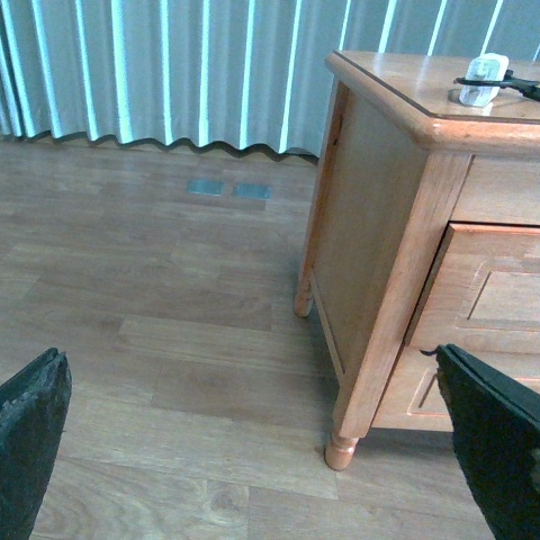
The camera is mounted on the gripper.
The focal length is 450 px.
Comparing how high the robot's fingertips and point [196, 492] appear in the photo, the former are higher.
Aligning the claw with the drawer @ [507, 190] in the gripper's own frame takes 26.3 cm to the right and 6.6 cm down.
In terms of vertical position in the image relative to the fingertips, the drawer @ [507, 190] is further up.
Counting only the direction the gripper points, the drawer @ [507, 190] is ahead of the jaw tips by 30.3 cm.
